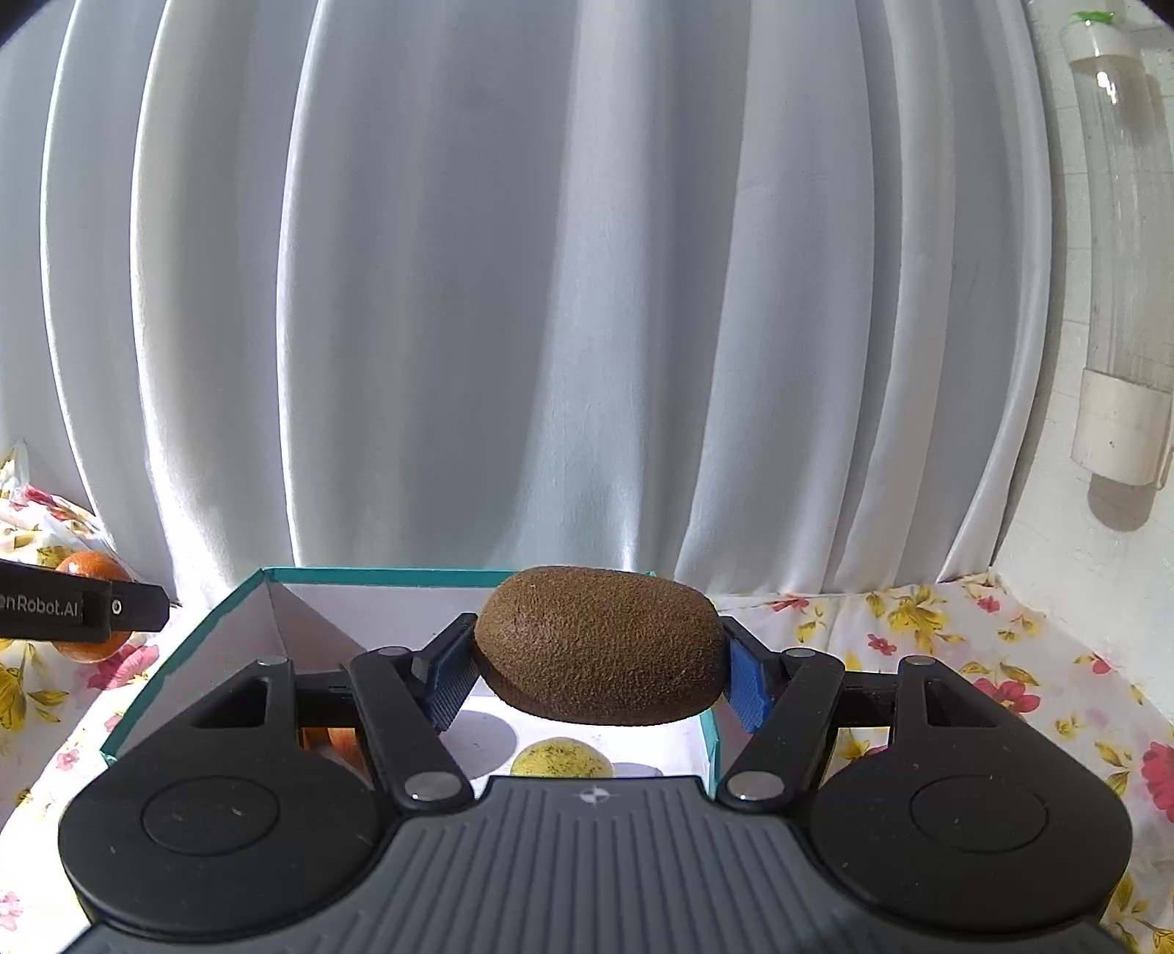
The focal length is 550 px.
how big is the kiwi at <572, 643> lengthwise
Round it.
Somewhere around 6 cm.
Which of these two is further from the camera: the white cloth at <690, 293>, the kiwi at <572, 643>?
The white cloth, I'd say.
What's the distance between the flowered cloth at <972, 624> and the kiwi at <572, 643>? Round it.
Roughly 51 cm in a straight line.
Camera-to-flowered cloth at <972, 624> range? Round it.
Somewhere near 44 cm.
